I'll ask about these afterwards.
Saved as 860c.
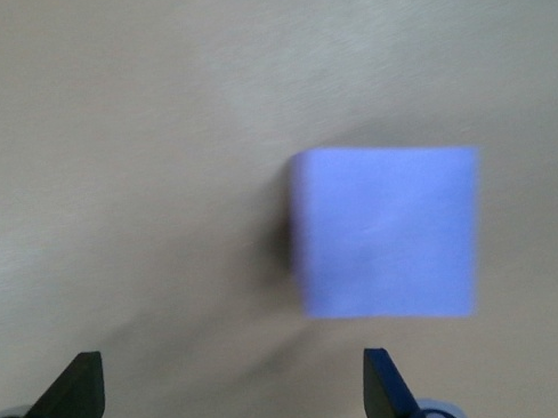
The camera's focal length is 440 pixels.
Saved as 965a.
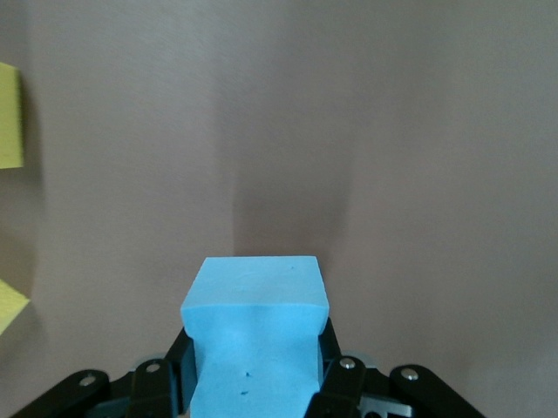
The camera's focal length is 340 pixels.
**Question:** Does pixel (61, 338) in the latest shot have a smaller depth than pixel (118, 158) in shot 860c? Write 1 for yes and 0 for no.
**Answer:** 0

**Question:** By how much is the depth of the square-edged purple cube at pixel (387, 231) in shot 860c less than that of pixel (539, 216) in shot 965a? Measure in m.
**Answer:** 0.09 m

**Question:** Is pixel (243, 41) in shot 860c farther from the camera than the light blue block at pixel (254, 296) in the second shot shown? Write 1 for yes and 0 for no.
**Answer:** 1

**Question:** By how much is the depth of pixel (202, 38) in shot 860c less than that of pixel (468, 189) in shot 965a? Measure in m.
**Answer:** 0.03 m

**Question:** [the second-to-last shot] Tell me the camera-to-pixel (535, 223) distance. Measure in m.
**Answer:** 0.22 m

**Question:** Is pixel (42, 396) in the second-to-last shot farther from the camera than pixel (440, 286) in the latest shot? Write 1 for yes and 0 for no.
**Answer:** 0

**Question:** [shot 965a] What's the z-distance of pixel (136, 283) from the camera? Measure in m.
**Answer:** 0.23 m

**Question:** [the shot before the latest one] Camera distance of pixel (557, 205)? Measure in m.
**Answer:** 0.21 m

